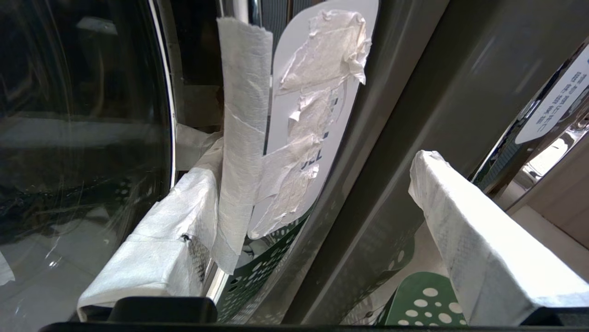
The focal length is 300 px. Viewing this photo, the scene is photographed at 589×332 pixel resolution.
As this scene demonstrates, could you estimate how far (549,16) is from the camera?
0.149m

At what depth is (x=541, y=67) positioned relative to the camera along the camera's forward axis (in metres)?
0.171

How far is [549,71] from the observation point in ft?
0.580

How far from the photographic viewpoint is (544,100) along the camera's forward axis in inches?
7.74

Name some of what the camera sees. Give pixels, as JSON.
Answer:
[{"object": "taped white label", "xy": [318, 105]}]

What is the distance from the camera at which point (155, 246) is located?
0.073 metres
